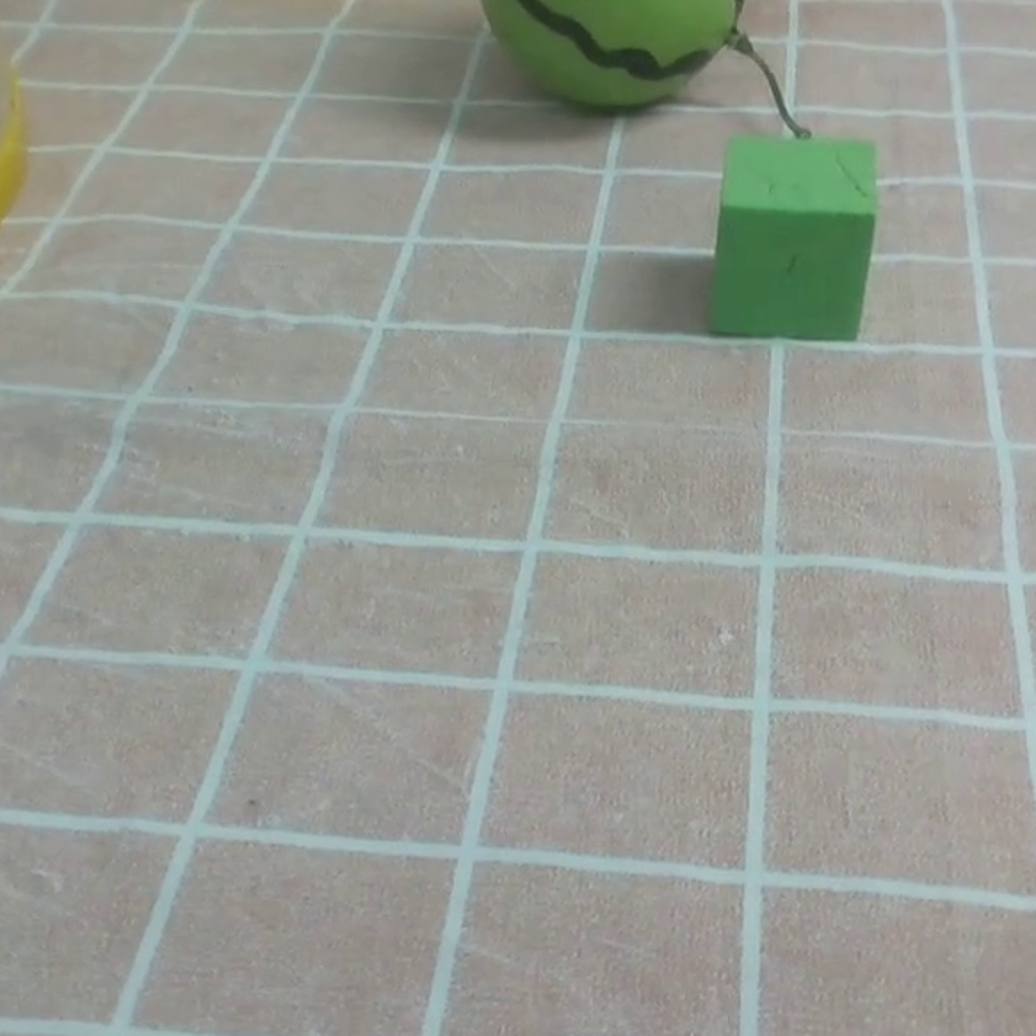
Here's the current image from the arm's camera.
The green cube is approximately thirty-four millimetres in width.
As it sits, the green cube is thirty-three millimetres tall.
